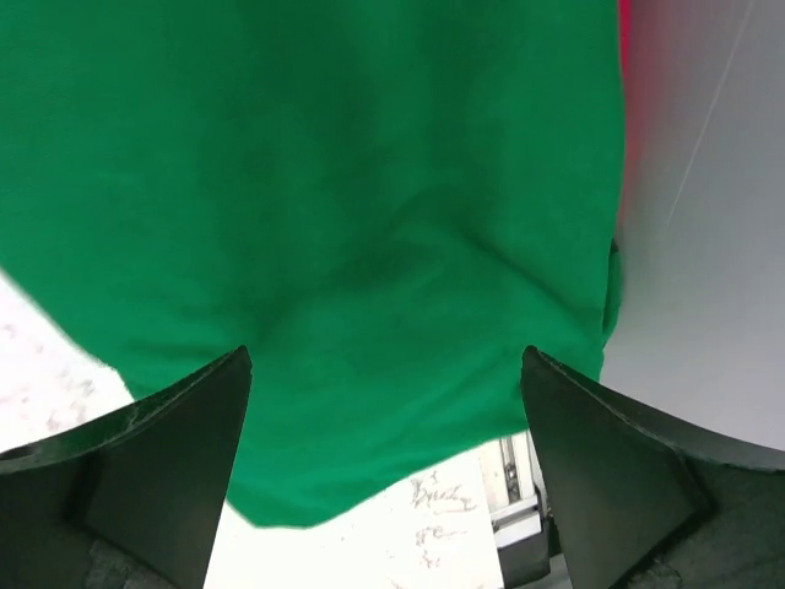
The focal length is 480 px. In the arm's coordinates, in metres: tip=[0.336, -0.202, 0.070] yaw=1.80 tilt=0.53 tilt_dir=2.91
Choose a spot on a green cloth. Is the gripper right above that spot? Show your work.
Green cloth: pixel (363, 190)
Where the gripper would land: (368, 330)
Error right in the image ≈ 0.000 m
Error up in the image ≈ 0.049 m
Image right, in the arm's axes = (cos(yaw), sin(yaw)) = (cos(1.80), sin(1.80)) = (-0.227, 0.974)
Image up, in the arm's axes = (-sin(yaw), cos(yaw)) = (-0.974, -0.227)
Move = error right × image right + error up × image up = 0.000 × (-0.227, 0.974) + 0.049 × (-0.974, -0.227) = (-0.048, -0.011) m
Goal = tip + move = (0.336, -0.202) + (-0.048, -0.011) = (0.288, -0.213) m
Length of the move = √((-0.048)² + (-0.011)²) = 0.049 m
Lined up (within 0.02 m)? 0.049 ≥ 0.02, so no
